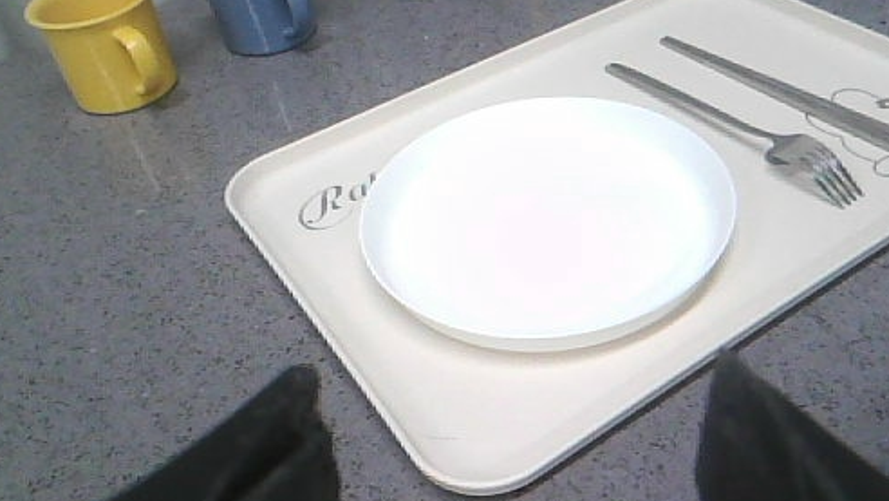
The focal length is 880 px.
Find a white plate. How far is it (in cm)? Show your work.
Position in the image: (537, 223)
Edges: (360, 224), (732, 224)
Size in pixels = 732 - 360 = 372 px
Physical size: about 18.0 cm
Distance = focal length * physical size / size in pixels = 880 * 18.0 / 372 = 42.6 cm
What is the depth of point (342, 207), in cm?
48.1
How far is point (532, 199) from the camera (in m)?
0.463
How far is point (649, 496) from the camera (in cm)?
33.0
